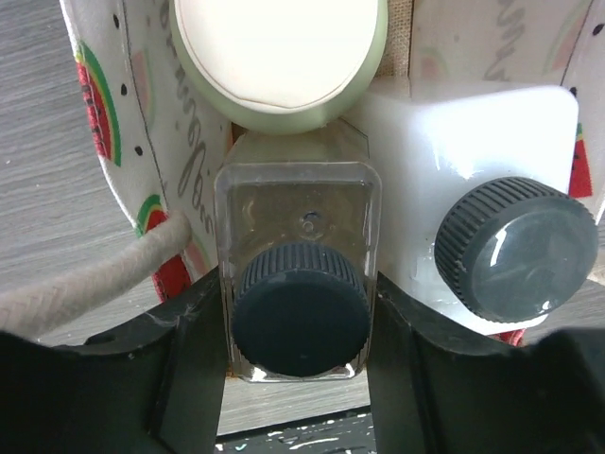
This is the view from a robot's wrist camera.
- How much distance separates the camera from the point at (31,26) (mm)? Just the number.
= 216
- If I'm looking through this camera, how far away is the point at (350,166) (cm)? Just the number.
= 9.5
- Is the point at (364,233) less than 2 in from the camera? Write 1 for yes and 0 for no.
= 0
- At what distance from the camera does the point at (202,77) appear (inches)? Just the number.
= 3.6
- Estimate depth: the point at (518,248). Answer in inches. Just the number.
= 3.2
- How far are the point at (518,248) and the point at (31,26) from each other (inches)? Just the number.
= 10.9
